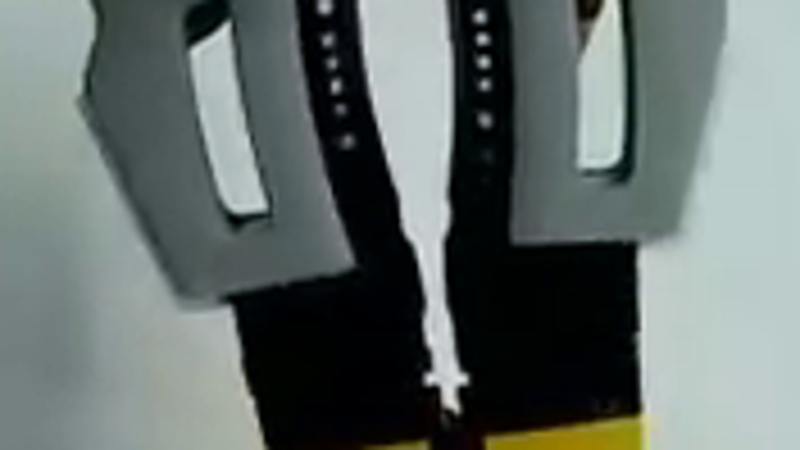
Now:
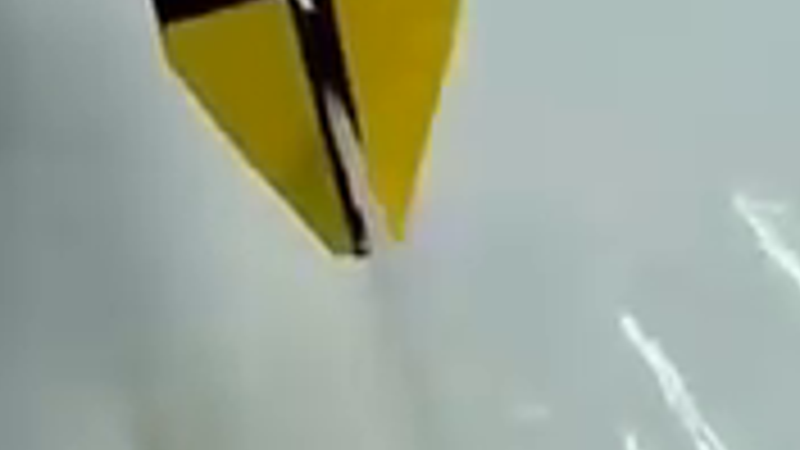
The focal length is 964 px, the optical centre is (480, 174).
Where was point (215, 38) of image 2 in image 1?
moved
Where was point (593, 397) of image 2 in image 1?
out of view
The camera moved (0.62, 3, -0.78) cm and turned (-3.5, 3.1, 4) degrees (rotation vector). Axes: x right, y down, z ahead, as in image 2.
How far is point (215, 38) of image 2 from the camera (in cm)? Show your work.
Match in image 1: it moved, so can't triangulate
Depth ≈ 14.8 cm
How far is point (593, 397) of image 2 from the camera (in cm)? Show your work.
Match in image 1: out of view, so can't triangulate
Depth ≈ 22.4 cm
